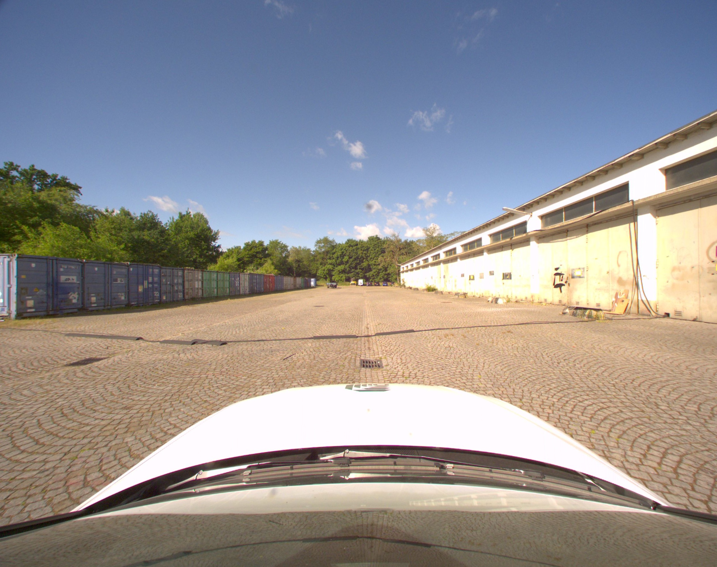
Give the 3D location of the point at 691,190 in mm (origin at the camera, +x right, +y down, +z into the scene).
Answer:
(9579, -2618, 7834)

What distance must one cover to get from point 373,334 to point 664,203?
1033cm

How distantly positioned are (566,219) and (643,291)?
4.99m

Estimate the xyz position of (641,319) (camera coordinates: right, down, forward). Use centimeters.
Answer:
(873, 117, 842)

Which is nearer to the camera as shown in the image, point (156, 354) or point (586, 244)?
point (156, 354)

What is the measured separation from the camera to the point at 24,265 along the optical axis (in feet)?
35.4

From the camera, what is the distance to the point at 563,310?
32.4 ft

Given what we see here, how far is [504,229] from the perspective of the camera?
1867 centimetres

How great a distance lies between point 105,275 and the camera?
46.5 feet

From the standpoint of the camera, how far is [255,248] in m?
78.6

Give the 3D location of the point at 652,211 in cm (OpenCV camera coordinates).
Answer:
(975, -233, 907)

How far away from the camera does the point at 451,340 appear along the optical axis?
6.62 metres

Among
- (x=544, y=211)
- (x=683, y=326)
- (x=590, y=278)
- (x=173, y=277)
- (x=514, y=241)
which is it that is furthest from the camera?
(x=173, y=277)

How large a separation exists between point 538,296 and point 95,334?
19034 mm

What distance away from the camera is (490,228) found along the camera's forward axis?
2026 cm

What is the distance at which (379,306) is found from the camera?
16.2 m

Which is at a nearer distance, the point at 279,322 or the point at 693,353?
the point at 693,353

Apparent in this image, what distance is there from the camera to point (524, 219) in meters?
16.0

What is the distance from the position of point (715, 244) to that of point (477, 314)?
6.62m

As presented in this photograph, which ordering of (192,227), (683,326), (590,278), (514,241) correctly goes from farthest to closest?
(192,227), (514,241), (590,278), (683,326)

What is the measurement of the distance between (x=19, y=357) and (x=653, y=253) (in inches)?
692

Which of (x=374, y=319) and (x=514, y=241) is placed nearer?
(x=374, y=319)

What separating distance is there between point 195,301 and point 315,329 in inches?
669
